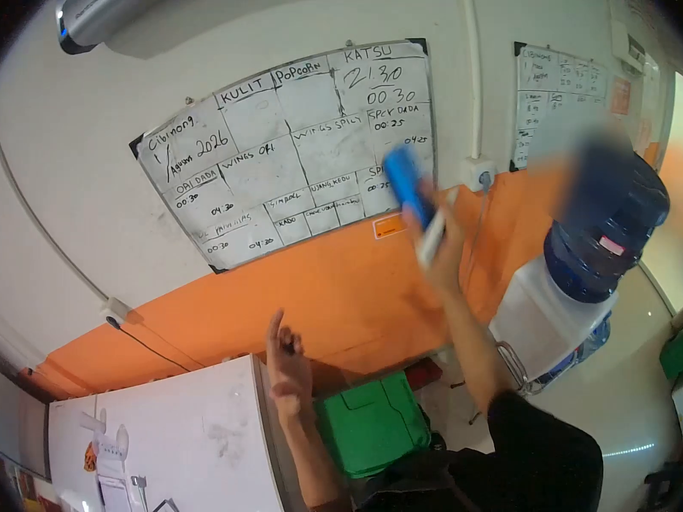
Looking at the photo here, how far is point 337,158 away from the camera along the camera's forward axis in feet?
1.673

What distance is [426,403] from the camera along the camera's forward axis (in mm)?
1250

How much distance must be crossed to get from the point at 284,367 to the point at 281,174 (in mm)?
362

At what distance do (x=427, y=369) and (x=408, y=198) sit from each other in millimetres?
1481

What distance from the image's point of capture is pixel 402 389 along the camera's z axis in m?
0.904

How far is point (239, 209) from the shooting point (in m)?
0.529

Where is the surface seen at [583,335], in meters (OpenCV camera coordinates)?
(0.709, 0.223, 0.492)

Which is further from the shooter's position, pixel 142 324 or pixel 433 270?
pixel 142 324

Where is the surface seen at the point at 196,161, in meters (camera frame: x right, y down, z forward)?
(-0.280, -0.184, 0.427)

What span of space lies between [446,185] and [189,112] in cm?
60.9

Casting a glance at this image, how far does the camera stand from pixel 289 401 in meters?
0.308

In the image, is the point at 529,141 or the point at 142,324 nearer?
the point at 529,141

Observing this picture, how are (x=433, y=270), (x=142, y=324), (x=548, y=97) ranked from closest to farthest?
(x=433, y=270) < (x=548, y=97) < (x=142, y=324)

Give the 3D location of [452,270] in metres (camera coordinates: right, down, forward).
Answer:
(0.152, 0.018, 0.335)

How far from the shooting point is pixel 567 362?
0.671 meters

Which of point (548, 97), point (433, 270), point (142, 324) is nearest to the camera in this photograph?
point (433, 270)

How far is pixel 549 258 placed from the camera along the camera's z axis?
52.1 cm

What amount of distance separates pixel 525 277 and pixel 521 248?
395 millimetres

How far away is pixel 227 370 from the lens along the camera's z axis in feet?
2.573

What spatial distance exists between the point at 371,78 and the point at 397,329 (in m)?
0.983

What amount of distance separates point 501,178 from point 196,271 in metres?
0.884

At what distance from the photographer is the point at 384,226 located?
26.47 inches
